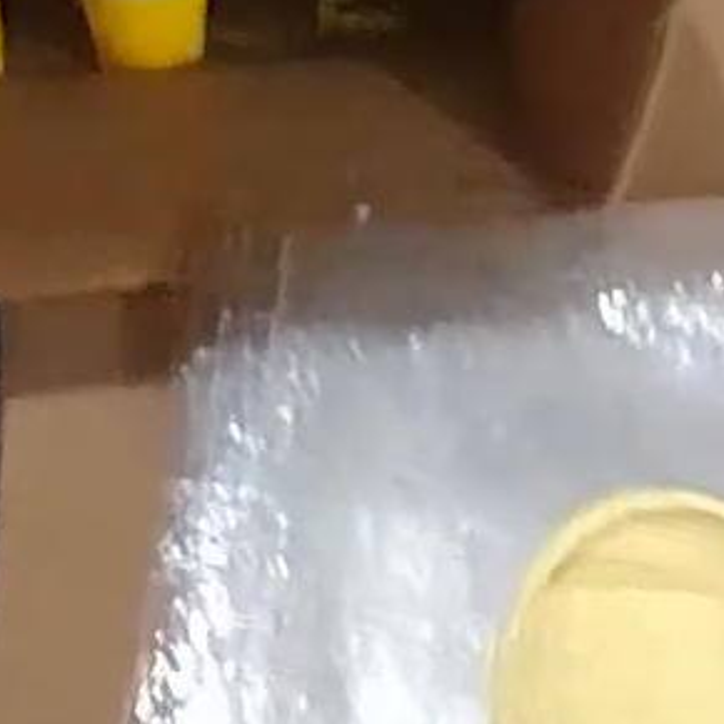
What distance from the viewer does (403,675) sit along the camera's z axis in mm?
542

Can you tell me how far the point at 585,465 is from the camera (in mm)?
604

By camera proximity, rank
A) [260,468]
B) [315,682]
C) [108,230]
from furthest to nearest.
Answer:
[108,230] > [260,468] > [315,682]

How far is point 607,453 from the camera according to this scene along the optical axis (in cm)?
60.7

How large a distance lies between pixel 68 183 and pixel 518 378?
0.27 m

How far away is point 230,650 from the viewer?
21.34 inches

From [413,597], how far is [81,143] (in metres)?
0.33

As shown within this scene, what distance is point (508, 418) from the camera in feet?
2.03

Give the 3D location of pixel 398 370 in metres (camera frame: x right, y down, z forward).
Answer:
(0.015, 0.004, 0.628)

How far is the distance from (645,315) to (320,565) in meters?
0.19

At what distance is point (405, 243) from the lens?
0.67 m

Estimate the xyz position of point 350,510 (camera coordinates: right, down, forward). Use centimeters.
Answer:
(-0.5, 6.0, 58.7)

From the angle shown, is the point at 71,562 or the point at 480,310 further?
the point at 480,310

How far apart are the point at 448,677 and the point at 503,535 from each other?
68 mm

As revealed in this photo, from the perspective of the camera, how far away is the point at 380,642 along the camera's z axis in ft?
1.81

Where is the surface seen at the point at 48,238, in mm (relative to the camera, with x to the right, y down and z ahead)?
(-161, -64, 741)

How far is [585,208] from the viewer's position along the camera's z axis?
2.247 feet

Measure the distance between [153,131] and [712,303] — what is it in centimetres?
30.4

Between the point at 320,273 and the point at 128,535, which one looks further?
the point at 320,273

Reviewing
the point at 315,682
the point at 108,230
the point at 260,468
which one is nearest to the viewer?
the point at 315,682

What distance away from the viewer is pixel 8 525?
0.58 meters

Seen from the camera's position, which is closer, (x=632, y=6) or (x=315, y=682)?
(x=315, y=682)

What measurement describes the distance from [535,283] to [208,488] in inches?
7.11
